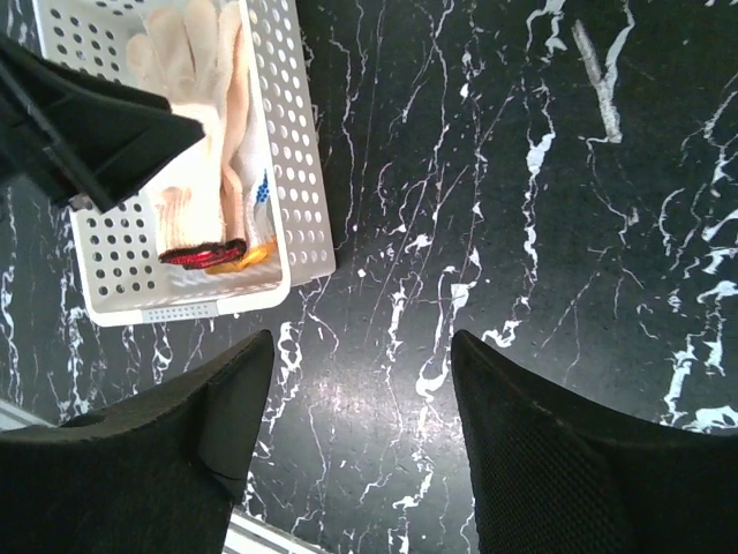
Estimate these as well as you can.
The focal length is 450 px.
### From the wrist camera view, is the basket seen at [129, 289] on the gripper's left side?
Yes.

### Would a 9 inches advance of the TCP along its approach vector fall short of the basket?
No.

